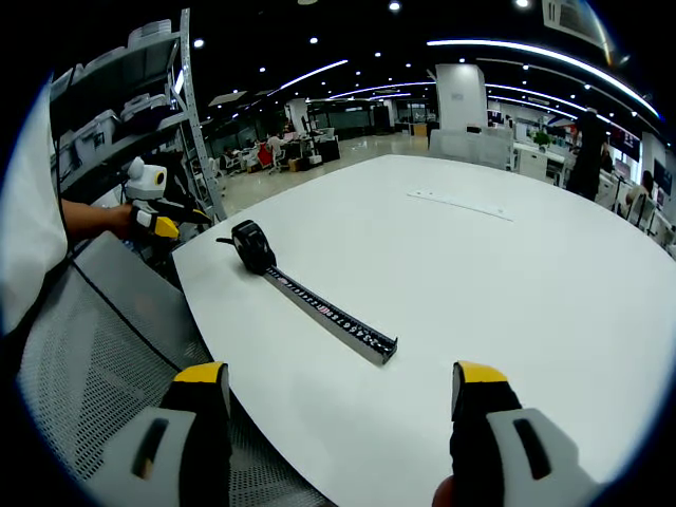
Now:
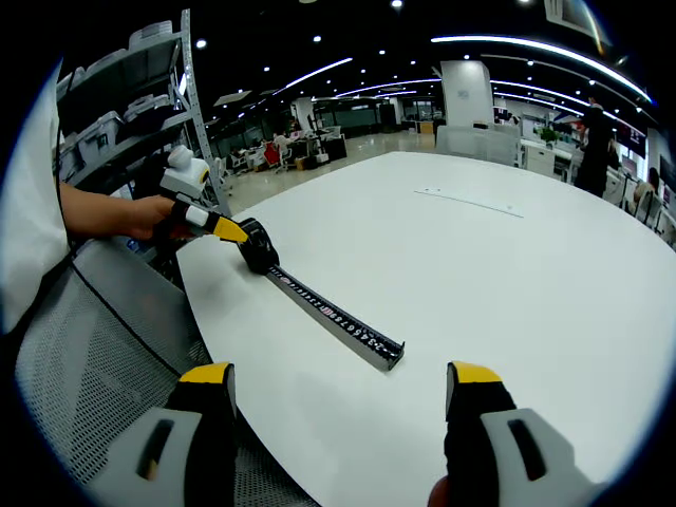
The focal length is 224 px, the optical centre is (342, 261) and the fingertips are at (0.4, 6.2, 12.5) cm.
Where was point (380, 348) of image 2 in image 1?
[375, 343]
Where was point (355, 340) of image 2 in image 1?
[351, 337]
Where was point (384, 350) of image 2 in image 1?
[379, 345]
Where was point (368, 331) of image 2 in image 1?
[363, 328]
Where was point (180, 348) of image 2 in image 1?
[180, 346]
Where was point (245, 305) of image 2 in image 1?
[243, 305]
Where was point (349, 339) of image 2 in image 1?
[345, 336]
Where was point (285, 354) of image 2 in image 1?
[284, 351]
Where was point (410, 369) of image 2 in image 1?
[405, 363]
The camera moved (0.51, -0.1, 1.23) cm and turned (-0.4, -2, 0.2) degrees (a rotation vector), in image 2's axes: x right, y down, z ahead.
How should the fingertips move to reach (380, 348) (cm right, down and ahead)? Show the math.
Same point in image 1: (375, 343)
Lens distortion: small
Corrected for the turn = (375, 343) rotated by (0.4, 2, -0.2) degrees = (383, 342)
Shift in y = 342 - 348 = -6 px, too small to triangulate
Depth ≈ 20.3 cm
Right of the camera ≈ 3.7 cm
Down from the camera ≈ 8.4 cm
From the fingertips = (right, down, depth) - fingertips = (3.7, 8.4, 20.3) - (0.4, 6.2, 12.5) = (3.3, 2.2, 7.8) cm
Between the fingers? no
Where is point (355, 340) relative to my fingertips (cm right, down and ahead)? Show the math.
Same point in image 1: (351, 337)
Lens distortion: small
Corrected for the turn = (351, 337) rotated by (0.4, 2, -0.2) degrees = (359, 335)
Shift in y = 335 - 340 = -5 px, too small to triangulate
Depth ≈ 21.8 cm
Right of the camera ≈ 1.3 cm
Down from the camera ≈ 8.1 cm
From the fingertips = (right, down, depth) - fingertips = (1.3, 8.1, 21.8) - (0.4, 6.2, 12.5) = (0.9, 1.9, 9.3) cm
Between the fingers? no
